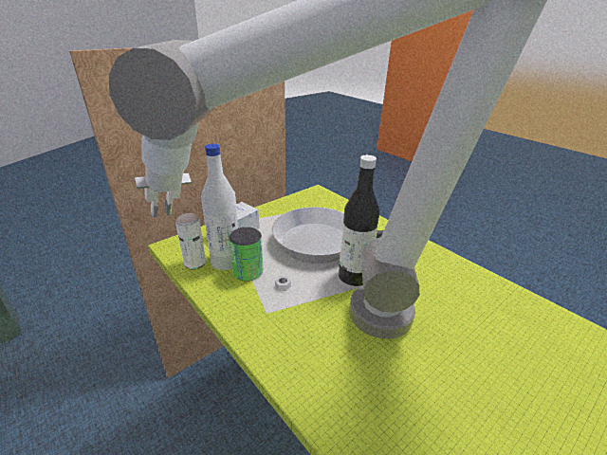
Of the two, the pan located at (311, 234) and the bottle located at (358, 224), which is closest to the camera?
bottle
If you stretched a string from the surface at (183, 239) straight to the pan located at (311, 234), how long would it be in meters?
0.353
depth from camera for the surface at (304, 227)
Report lengths in meters.
1.032
I want to know how far the bottle located at (358, 224) is from the can located at (247, 253). Report lengths in meters.
0.255
Estimate how far from the lens the can located at (247, 253) is. Report lengths in meters.
0.788
Compare the surface at (353, 281) with the surface at (151, 349): which one is closer to the camera?
surface at (353, 281)
For this image, determine the depth of the surface at (183, 239). Report lengths in meters.
0.816
For this image, determine the depth of the surface at (362, 314). Report lengths in meters.
0.705
